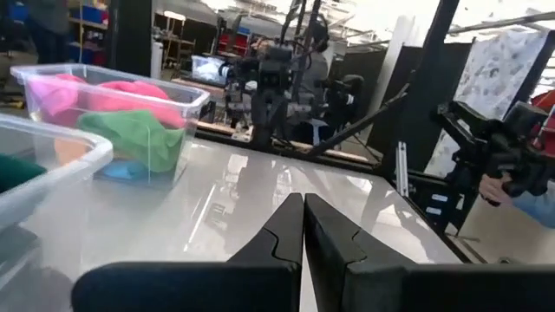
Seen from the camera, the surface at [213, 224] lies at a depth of 41.7 cm.
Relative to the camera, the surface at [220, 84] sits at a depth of 177.8 cm.
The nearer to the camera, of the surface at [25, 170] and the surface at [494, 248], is the surface at [25, 170].
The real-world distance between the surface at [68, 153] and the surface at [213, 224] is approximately 22.9 cm.
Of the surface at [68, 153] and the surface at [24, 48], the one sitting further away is the surface at [24, 48].
